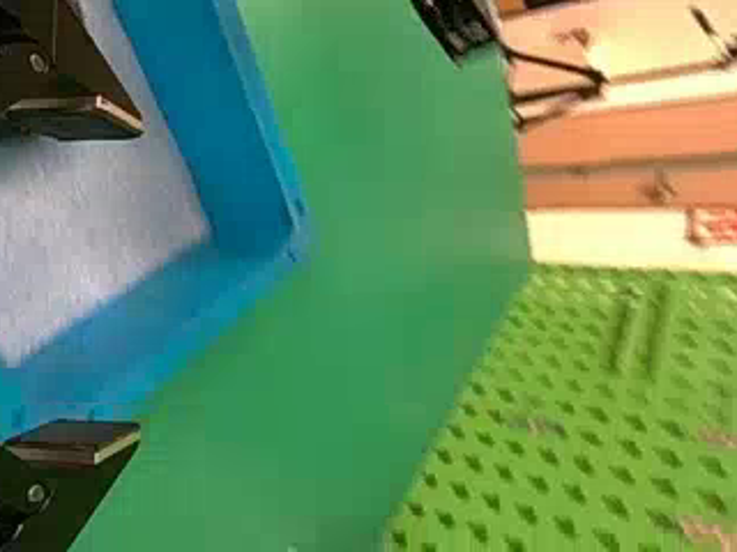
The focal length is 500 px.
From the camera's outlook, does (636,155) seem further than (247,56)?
Yes

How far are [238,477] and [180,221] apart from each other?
0.260m

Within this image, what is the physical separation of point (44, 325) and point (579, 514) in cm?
64.7

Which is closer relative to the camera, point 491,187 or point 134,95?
point 134,95

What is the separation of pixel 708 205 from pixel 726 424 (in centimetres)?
91.1

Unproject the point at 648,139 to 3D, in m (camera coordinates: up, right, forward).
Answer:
(0.446, 0.909, 1.617)

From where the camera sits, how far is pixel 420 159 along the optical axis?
2.348ft

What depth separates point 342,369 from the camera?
60.7 cm

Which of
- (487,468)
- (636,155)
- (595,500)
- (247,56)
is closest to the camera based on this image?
(247,56)

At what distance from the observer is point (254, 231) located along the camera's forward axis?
15.62 inches

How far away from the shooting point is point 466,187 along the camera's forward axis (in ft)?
2.753

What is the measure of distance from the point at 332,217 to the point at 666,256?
3.357ft

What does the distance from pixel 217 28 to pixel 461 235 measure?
596mm

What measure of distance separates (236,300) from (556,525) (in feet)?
1.785

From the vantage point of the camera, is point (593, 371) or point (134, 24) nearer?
point (134, 24)

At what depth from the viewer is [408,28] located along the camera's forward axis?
670 millimetres

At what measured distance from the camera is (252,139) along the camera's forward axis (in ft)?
1.133

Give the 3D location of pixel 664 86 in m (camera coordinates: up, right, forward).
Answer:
(0.644, 1.001, 1.682)

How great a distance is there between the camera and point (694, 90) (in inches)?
63.85

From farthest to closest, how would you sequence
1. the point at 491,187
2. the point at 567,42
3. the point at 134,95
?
the point at 567,42, the point at 491,187, the point at 134,95

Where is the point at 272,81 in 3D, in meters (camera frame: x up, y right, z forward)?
(0.191, -0.094, 0.488)

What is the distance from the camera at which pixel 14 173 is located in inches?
11.84

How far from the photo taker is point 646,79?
69.73 inches
